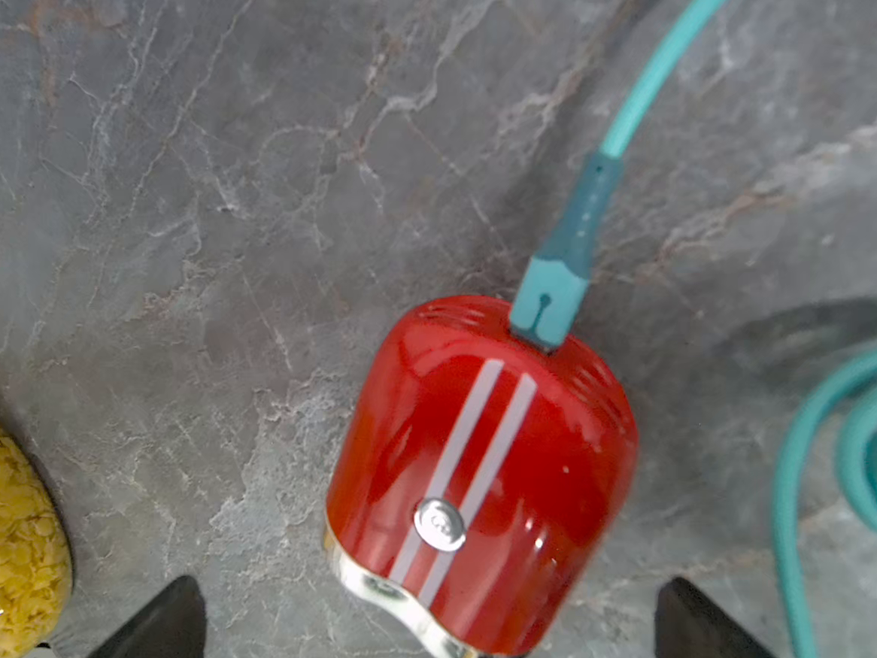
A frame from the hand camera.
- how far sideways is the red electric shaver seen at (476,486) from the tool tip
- 0.8 centimetres right
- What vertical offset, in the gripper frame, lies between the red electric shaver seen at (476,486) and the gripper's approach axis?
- 2.1 centimetres up
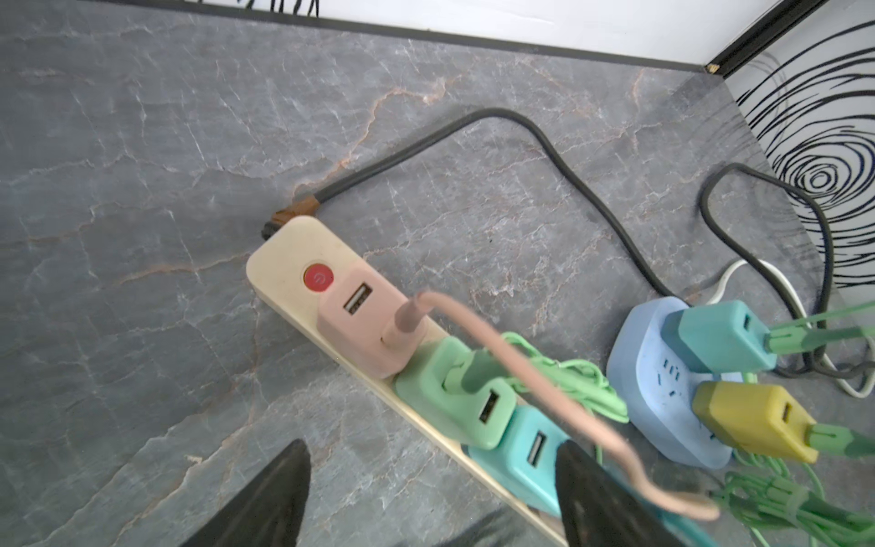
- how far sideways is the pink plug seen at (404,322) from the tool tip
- 1.0 centimetres left
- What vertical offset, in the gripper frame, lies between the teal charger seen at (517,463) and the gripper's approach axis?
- 2.4 centimetres down
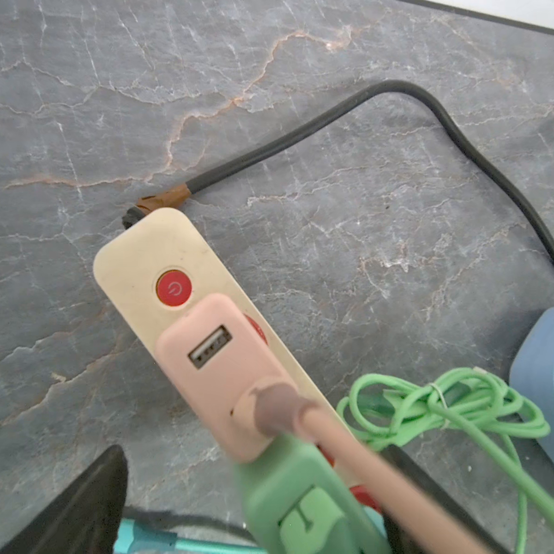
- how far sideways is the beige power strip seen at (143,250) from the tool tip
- 4.7 centimetres left
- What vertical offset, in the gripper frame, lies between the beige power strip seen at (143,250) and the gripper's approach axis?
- 3.9 centimetres up
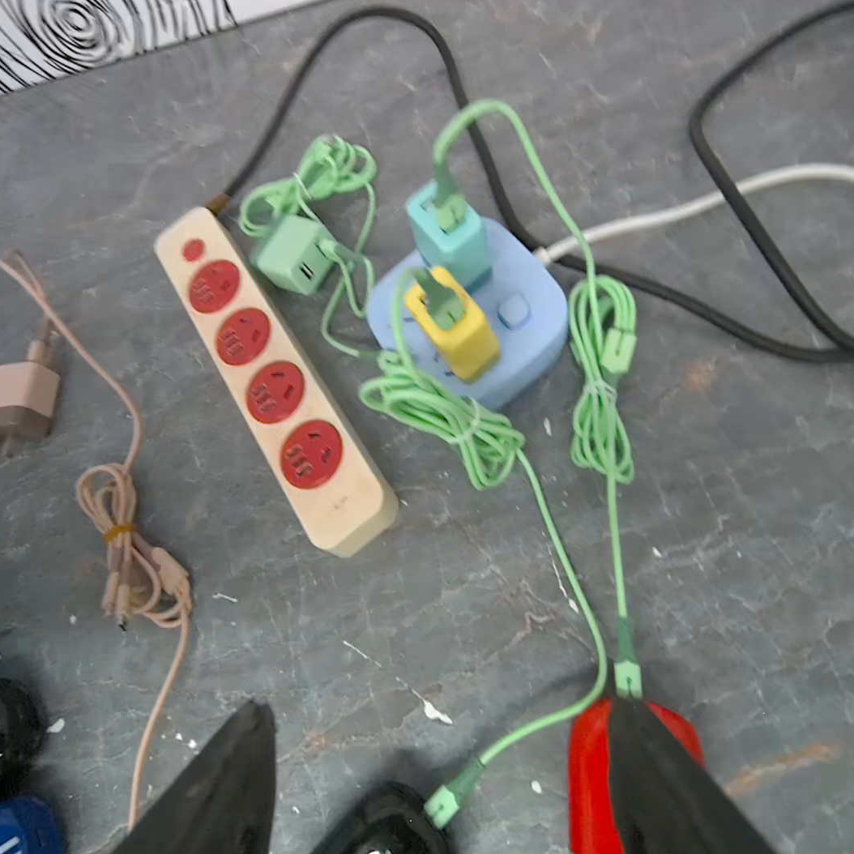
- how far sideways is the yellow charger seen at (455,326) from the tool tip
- 0.5 centimetres right
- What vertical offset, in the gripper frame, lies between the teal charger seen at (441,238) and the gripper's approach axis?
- 4.1 centimetres up
